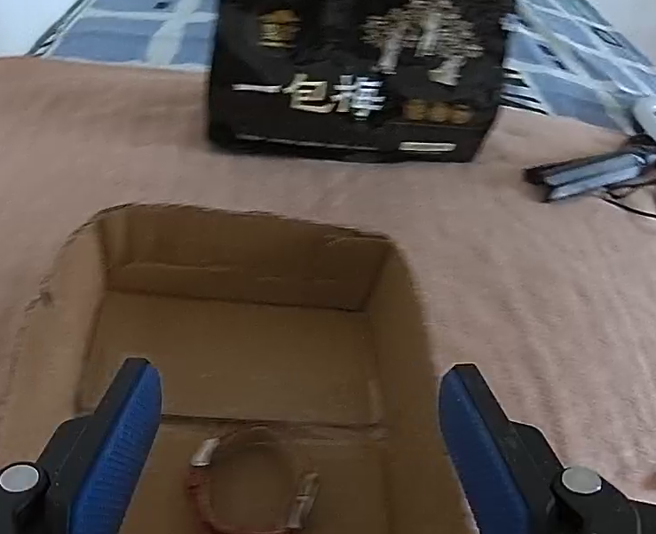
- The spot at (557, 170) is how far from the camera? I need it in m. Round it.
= 0.45
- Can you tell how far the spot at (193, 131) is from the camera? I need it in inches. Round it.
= 17
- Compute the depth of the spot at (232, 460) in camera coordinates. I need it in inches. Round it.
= 10
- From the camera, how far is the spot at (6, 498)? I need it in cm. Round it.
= 6
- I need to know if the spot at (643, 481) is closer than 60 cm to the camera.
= Yes
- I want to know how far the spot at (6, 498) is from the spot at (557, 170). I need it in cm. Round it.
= 48
